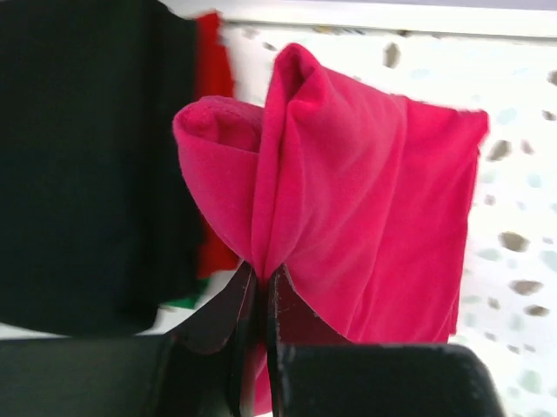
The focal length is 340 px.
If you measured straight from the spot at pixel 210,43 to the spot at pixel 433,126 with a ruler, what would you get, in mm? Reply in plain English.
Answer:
The real-world distance between the spot at pixel 210,43 and the spot at pixel 433,126 is approximately 177 millimetres.
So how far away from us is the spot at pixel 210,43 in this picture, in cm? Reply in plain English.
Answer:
Along the camera's viewing axis, the spot at pixel 210,43 is 25.2 centimetres out.
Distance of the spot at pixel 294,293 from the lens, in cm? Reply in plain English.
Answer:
The camera is separated from the spot at pixel 294,293 by 10.4 centimetres.
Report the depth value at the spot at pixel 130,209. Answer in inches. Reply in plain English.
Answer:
From where the picture was taken, the spot at pixel 130,209 is about 8.4 inches away.
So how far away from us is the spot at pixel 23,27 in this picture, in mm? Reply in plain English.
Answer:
The camera sees the spot at pixel 23,27 at a depth of 242 millimetres.
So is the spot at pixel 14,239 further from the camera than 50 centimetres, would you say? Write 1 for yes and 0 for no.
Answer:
0
